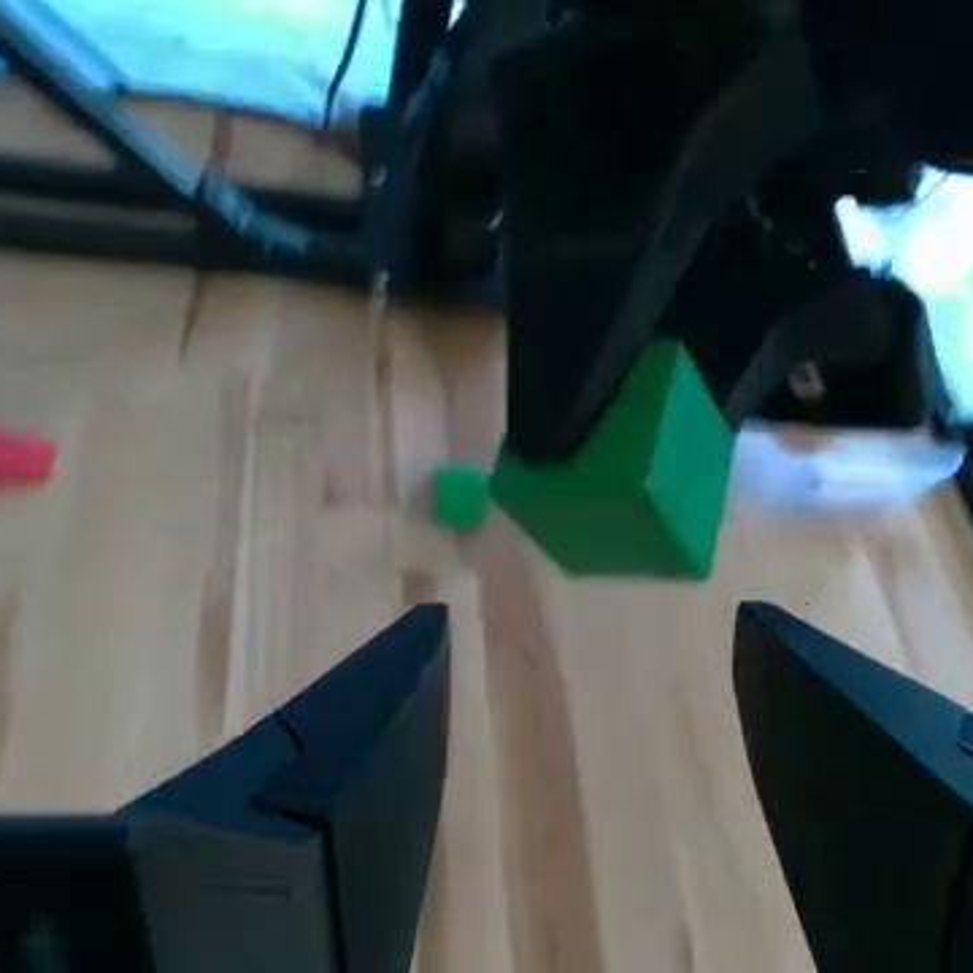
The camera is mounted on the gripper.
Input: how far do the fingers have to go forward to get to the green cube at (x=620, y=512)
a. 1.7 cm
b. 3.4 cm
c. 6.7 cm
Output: b
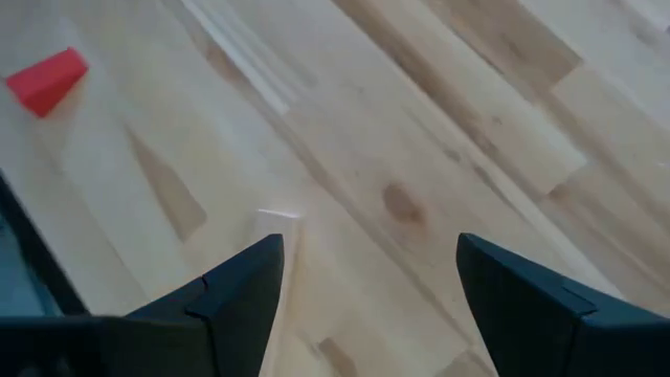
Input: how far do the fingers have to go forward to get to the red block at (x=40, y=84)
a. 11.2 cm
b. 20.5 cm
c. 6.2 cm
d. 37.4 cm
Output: b
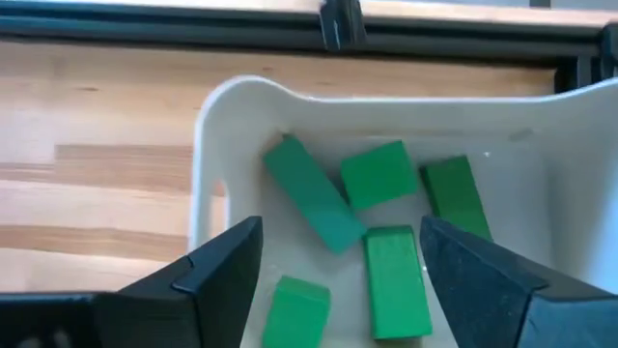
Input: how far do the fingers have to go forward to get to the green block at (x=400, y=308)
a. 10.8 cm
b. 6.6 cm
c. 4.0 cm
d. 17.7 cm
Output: c
